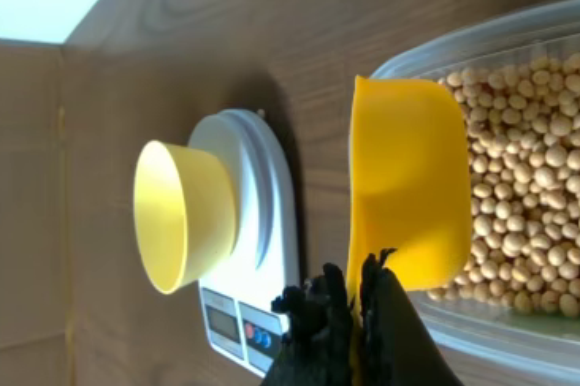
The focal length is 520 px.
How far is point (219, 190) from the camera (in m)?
0.386
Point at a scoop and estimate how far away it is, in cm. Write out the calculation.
Location: (409, 138)
Edges: (352, 186), (470, 189)
Span in the image = √((470 − 352)² + (189 − 186)²) = 118 px
Physical span ≈ 3.1 cm
Depth = focal length × physical span / span in the image = 520 × 3.1 / 118 = 13.7 cm
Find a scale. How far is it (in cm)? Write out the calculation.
Location: (246, 280)
Edges: (237, 109), (255, 374)
Span in the image = √((255 − 237)² + (374 − 109)²) = 266 px
Physical span ≈ 22.1 cm
Depth = focal length × physical span / span in the image = 520 × 22.1 / 266 = 43.2 cm
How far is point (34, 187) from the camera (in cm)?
103.9
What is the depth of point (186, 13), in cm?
57.0
